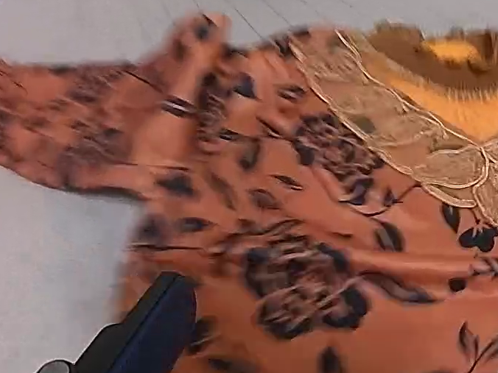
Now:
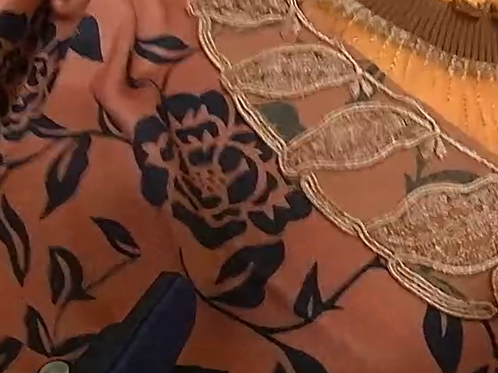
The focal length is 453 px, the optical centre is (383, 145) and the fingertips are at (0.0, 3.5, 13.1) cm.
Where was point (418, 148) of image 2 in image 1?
[433, 134]
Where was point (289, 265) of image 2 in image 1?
[376, 186]
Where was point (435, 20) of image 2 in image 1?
[437, 70]
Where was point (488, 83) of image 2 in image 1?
[468, 101]
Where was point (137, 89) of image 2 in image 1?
[285, 113]
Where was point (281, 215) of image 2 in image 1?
[371, 167]
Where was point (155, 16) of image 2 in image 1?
[283, 74]
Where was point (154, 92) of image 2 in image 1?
[295, 114]
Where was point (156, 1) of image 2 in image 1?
[282, 66]
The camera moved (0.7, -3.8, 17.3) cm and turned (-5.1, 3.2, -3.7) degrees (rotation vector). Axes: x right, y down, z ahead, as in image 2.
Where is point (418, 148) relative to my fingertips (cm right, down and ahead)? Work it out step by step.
In image 1: (433, 134)
Lens distortion: small
Without the rotation = (433, 134) rotated by (5.1, -3.2, 3.7) degrees = (410, 96)
Disparity in y = 96 - 148 = -52 px
Pixels from centre = 96 - 145 = -49 px
Depth = (focal length × move down - pixels from centre × move ahead) / disparity = (453 × (-3.8) - (-49) × 17.3) / (-52) = (-1721.4 - (-847.7)) / (-52) = -873.7 / (-52) = 16.8 cm
Right of the camera = (x - centre x) × depth / focal length = (418 - 383) × 16.8 / 453 = 1.3 cm
Down from the camera = (y - centre y) × depth / focal length = (148 - 145) × 16.8 / 453 = 0.1 cm
Offset = (right, down, depth) - fingertips = (1.3, 0.1, 16.8) - (0.0, 3.5, 13.1) = (1.3, -3.4, 3.7) cm
Between the fingers? no
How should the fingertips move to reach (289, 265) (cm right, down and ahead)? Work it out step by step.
In image 1: (376, 186)
Lens distortion: small
Without the rotation = (376, 186) rotated by (5.1, -3.2, 3.7) degrees = (349, 144)
Disparity in y = 144 - 265 = -121 px
Pixels from centre = 144 - 145 = -1 px
Depth = (focal length × move down - pixels from centre × move ahead) / disparity = (453 × (-3.8) - (-1) × 17.3) / (-121) = (-1721.4 - (-17.3)) / (-121) = -1704.1 / (-121) = 14.1 cm
Right of the camera ≈ -3.0 cm
Down from the camera ≈ 3.9 cm
Offset = (right, down, depth) - fingertips = (-3.0, 3.9, 14.1) - (0.0, 3.5, 13.1) = (-3.0, 0.4, 1.0) cm
Between the fingers? maybe
